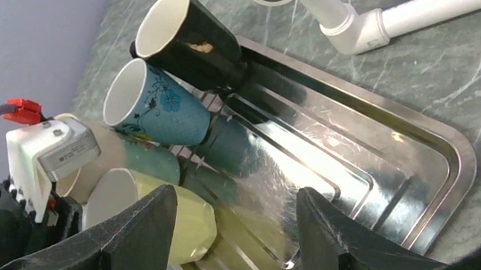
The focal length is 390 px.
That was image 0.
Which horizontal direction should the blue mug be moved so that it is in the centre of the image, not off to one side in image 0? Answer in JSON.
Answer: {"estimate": "right"}
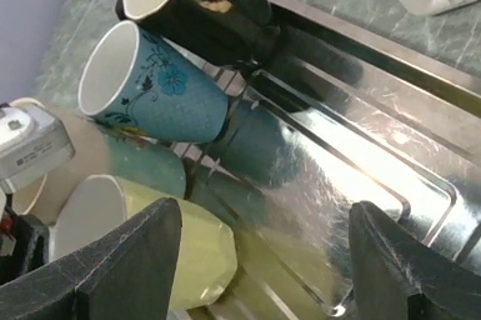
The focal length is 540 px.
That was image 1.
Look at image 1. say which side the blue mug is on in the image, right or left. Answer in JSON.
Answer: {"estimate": "left"}
